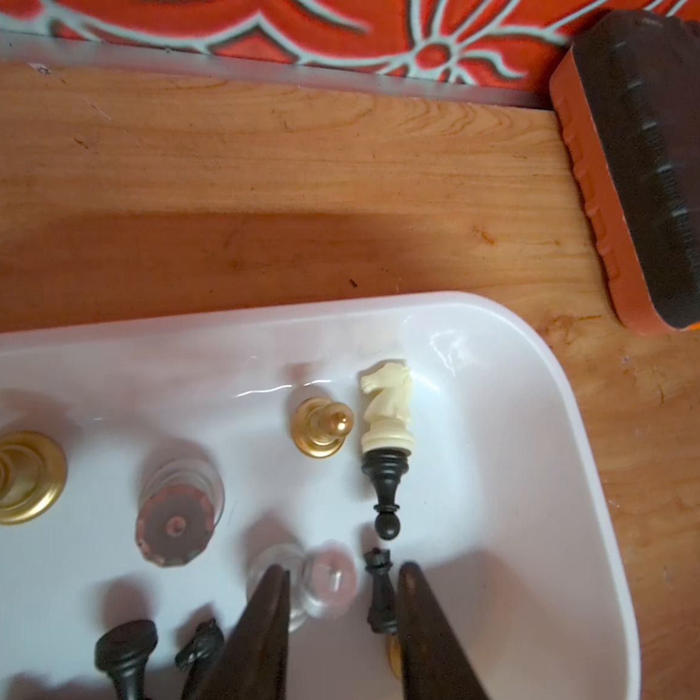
Input: After a 10 cm push forward along its pointing axis, is the end effector still shy of the box seen at column 527, row 480? (yes/no)
Output: No
Input: Must the end effector translate rightward to align with the box seen at column 527, row 480? (yes/no)
Output: Yes
